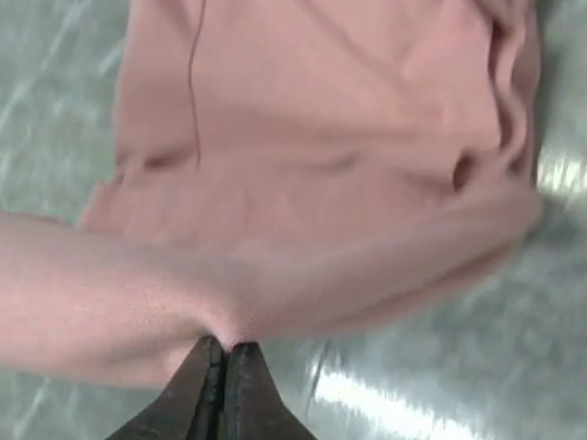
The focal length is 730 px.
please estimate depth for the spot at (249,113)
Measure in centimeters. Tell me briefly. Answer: That's 37.7 cm.
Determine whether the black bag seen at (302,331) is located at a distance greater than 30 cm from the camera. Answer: I can't tell, because I don't see any black bag.
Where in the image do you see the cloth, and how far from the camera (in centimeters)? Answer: (332,48), 36.4 cm
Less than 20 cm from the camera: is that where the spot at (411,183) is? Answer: no
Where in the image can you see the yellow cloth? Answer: I can't see the yellow cloth here.
